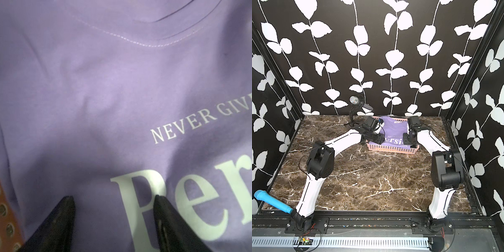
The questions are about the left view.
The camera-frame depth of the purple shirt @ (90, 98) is 10.3 centimetres.
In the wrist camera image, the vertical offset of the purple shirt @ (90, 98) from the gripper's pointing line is 5.6 centimetres up.
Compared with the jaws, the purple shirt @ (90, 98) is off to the left.
